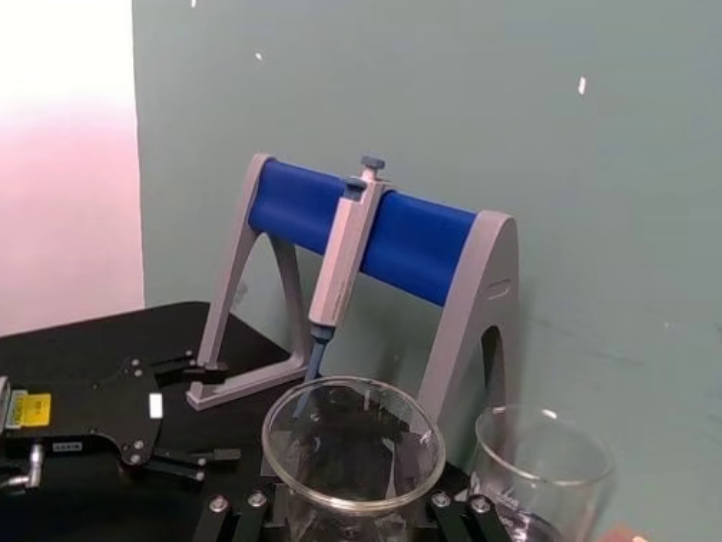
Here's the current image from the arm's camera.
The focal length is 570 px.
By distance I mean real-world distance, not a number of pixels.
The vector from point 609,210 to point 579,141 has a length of 5.5 centimeters.
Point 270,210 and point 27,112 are 61.5 centimeters apart.
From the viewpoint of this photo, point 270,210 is 55.2 centimeters away.
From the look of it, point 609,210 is 41.8 centimeters from the camera.
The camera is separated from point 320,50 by 62.2 centimeters.
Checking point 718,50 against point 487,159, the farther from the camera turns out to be point 487,159.
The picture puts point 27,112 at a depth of 89.8 centimeters.
